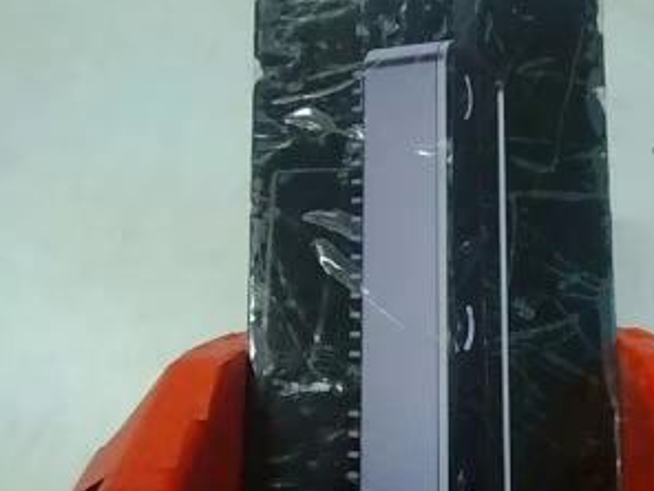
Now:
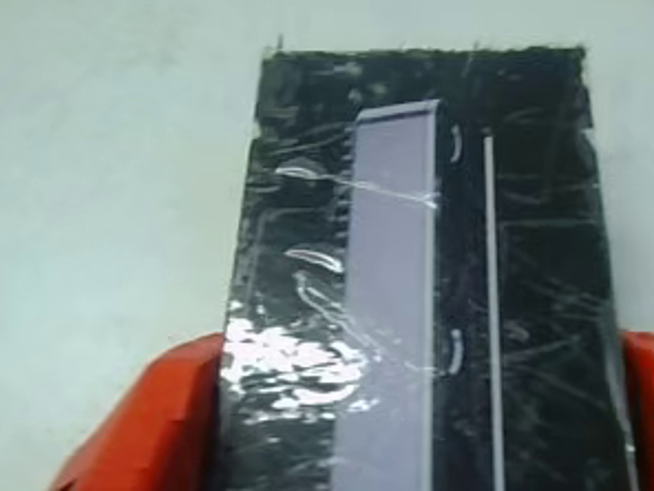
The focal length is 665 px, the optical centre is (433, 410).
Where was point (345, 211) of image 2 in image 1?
moved
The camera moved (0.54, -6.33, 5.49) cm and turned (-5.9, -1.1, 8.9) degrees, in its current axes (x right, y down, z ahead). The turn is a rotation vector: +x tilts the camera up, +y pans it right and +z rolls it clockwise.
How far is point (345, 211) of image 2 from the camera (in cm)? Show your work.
In image 1: it moved, so can't triangulate
Depth by eye ≈ 11.0 cm
